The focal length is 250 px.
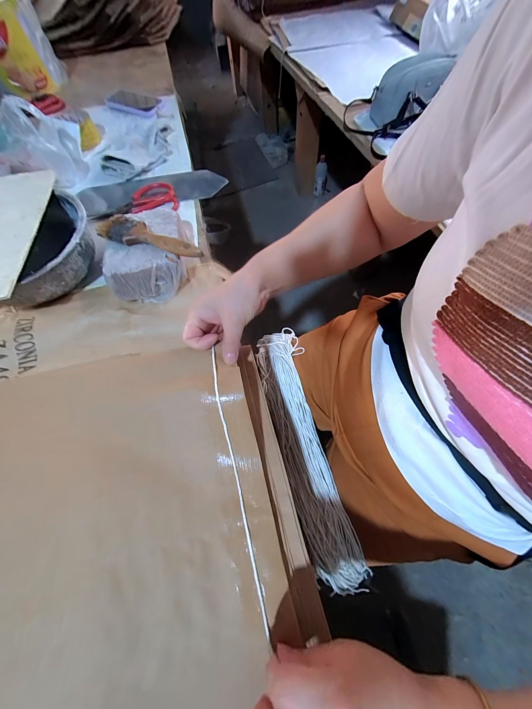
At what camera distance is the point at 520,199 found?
0.446ft

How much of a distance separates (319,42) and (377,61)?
0.32 meters

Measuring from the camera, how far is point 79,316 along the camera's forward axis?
39.2 centimetres

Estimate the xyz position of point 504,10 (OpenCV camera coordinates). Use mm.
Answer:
(139, -200, 144)

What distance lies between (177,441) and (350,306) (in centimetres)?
104.2

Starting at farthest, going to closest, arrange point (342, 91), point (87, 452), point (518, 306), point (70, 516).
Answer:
point (342, 91) > point (87, 452) > point (70, 516) > point (518, 306)

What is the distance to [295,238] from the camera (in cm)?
30.7

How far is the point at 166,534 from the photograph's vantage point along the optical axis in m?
0.24

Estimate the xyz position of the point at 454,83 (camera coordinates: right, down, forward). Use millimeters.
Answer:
(135, -194, 178)

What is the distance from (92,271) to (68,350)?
0.15 m

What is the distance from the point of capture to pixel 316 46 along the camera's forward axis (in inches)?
43.18

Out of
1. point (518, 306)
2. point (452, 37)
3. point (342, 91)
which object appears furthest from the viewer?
point (342, 91)

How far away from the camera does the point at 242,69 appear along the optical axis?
1.78m

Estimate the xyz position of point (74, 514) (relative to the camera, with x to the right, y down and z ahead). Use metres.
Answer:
(-0.186, 0.155, 0.241)

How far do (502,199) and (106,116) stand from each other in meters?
1.01

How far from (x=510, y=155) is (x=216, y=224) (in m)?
1.54

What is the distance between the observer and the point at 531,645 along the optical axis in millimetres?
702

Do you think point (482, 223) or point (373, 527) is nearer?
point (482, 223)

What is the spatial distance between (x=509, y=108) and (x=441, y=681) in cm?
38.6

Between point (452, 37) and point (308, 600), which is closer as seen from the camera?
point (308, 600)

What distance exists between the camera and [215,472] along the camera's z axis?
27.0 centimetres

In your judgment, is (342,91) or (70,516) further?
(342,91)

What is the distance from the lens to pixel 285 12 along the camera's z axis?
113.5 centimetres
